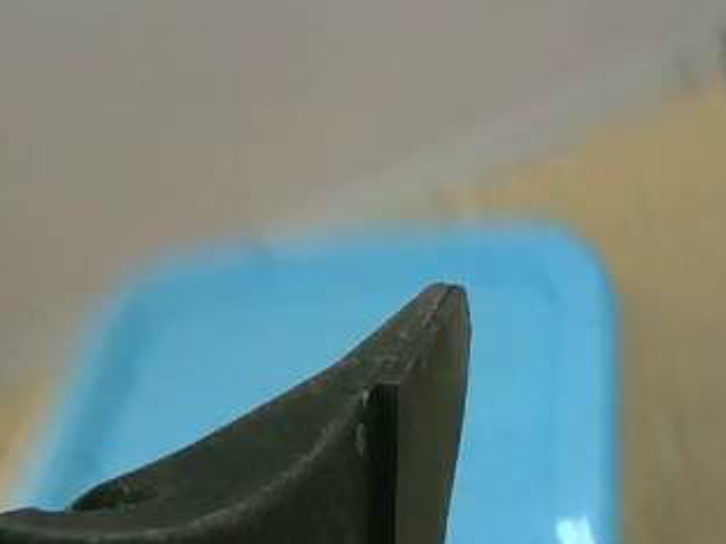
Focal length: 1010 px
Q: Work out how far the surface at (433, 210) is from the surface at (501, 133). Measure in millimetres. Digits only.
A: 76
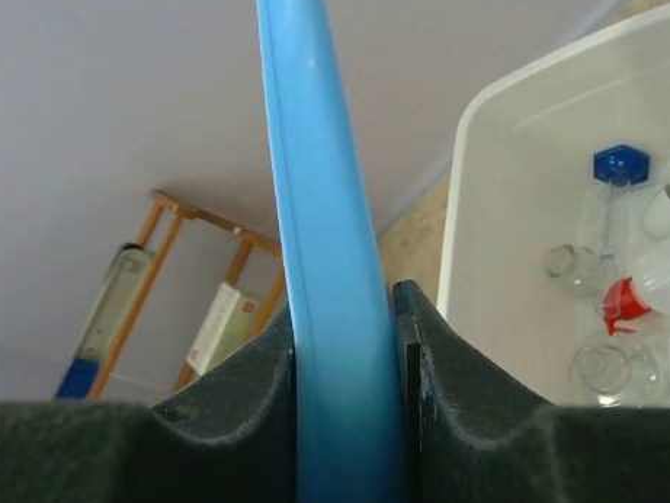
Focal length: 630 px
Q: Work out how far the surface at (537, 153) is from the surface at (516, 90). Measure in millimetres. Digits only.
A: 80
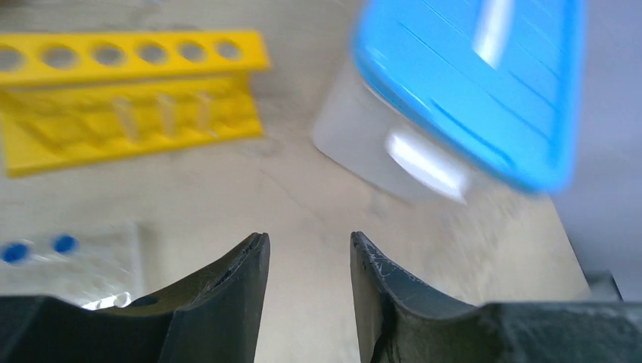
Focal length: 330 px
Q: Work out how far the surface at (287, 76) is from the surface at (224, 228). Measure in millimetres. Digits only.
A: 210
